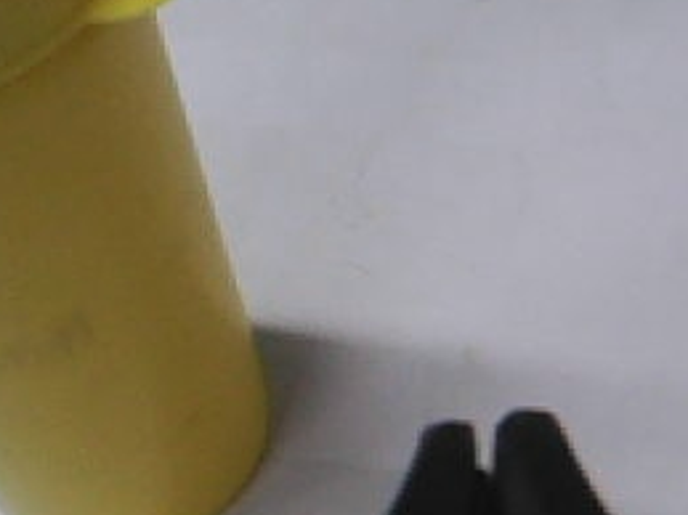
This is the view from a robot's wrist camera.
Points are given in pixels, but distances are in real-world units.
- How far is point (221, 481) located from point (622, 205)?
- ~12.4 cm
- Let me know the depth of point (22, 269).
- ~20.5 cm
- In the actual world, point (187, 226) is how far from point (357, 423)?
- ~9.2 cm
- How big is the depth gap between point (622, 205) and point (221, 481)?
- ~4.8 cm
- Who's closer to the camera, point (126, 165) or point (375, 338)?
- point (126, 165)
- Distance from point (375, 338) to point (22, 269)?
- ~12.8 cm
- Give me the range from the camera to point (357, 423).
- ~30.6 cm
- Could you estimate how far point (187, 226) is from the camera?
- ~23.1 cm
